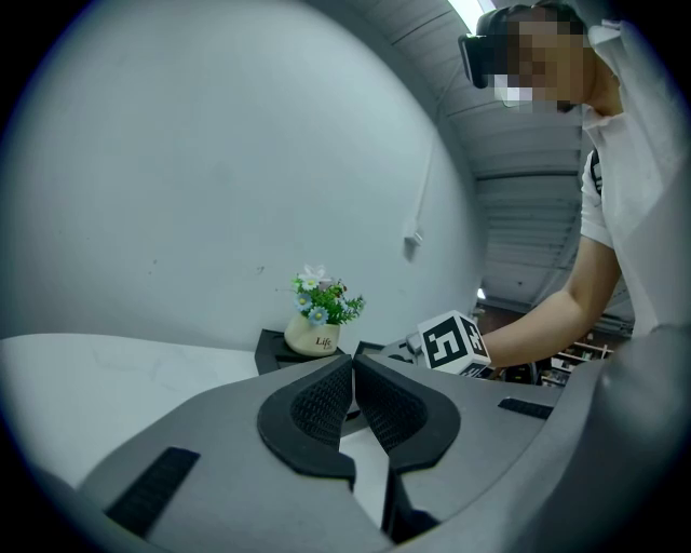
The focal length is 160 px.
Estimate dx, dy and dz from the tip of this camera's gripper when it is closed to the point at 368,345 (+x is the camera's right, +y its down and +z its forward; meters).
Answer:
(0.048, 0.158, 0.361)

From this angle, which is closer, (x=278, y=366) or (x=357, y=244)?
(x=278, y=366)

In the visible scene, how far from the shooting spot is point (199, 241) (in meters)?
0.281

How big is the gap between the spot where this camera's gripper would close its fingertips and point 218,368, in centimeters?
33.9

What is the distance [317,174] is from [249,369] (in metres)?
0.533

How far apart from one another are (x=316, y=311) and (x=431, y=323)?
0.625 ft

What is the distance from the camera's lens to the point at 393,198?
61.9cm

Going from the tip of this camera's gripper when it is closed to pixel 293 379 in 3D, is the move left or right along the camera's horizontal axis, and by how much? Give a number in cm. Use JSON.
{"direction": "left", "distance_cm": 3.7}

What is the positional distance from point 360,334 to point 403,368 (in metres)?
0.556

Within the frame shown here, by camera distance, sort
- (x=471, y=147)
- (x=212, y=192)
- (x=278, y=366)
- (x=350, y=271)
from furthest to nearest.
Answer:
1. (x=471, y=147)
2. (x=350, y=271)
3. (x=212, y=192)
4. (x=278, y=366)

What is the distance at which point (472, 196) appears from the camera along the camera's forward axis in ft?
4.278

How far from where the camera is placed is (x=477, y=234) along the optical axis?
151.8 cm

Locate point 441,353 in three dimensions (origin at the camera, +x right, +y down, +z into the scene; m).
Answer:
(0.115, 0.099, 0.180)

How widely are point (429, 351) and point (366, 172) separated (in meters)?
0.571

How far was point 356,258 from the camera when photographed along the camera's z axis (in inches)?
21.70

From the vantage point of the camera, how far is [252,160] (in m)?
0.315

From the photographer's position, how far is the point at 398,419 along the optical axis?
63mm

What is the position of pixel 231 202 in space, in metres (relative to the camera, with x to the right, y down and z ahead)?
(-0.272, -0.167, 0.310)

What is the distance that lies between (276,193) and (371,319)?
1.775ft

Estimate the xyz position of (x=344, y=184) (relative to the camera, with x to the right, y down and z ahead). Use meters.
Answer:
(-0.017, -0.289, 0.480)

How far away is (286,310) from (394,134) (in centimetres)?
82.3

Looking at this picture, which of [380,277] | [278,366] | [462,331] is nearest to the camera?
[462,331]

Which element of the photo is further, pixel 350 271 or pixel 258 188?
pixel 350 271

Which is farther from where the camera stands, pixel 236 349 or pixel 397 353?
pixel 236 349

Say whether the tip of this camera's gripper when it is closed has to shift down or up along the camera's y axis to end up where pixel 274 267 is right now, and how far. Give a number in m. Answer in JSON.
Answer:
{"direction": "up", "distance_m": 0.074}

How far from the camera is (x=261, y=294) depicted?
1.258 ft

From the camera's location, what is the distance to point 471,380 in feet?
0.206
